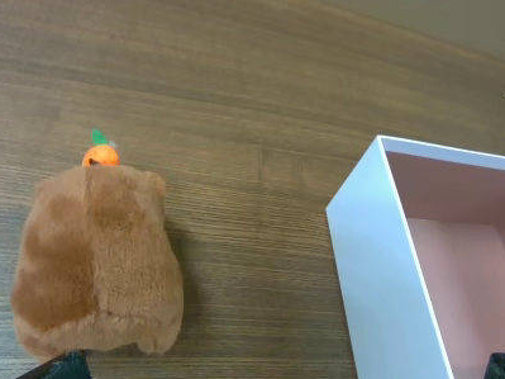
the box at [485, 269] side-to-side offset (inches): right 7.0
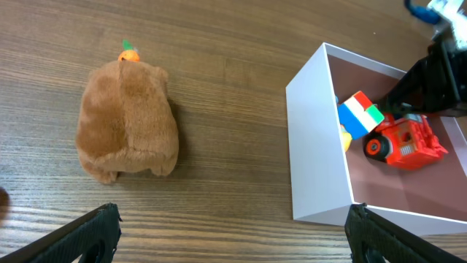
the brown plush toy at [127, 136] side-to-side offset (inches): left 3.0
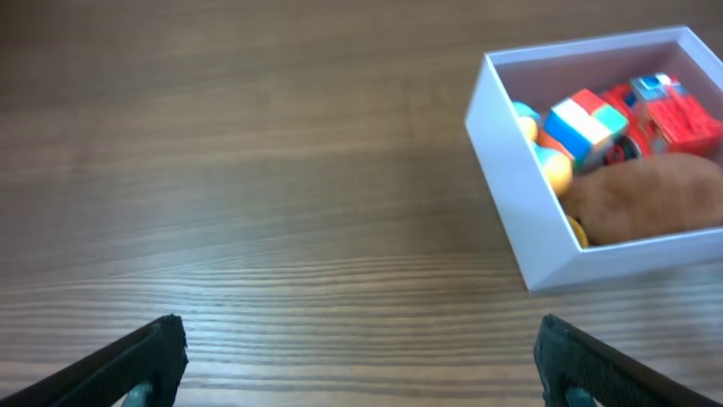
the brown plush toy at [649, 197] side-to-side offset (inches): right 8.7
